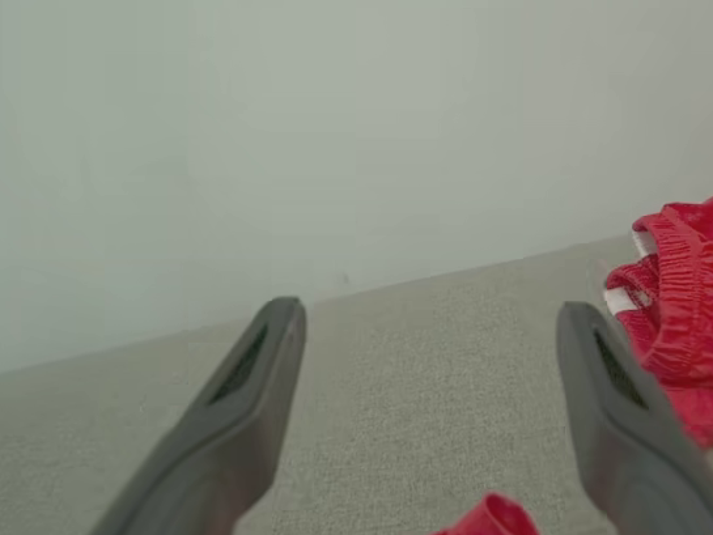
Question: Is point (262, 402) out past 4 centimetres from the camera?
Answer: Yes.

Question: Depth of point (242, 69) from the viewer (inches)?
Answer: Roughly 26.7 inches from the viewpoint.

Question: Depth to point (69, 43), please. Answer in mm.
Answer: Around 692 millimetres.

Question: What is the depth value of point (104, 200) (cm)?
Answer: Depth: 76.2 centimetres.

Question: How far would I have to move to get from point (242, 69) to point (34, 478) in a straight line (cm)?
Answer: It comes to 43.7 centimetres.

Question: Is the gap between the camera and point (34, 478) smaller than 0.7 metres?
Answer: Yes.

